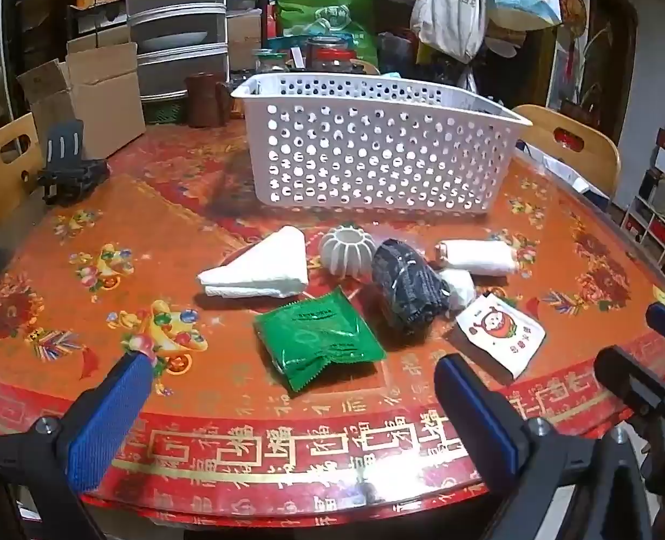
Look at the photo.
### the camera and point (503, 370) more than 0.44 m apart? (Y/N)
N

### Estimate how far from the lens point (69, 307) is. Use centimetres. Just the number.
24.2

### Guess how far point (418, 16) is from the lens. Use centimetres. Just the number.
88.6

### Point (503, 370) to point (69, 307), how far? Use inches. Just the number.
15.0

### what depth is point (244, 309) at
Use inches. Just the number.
10.6

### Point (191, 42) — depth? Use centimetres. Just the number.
64.0

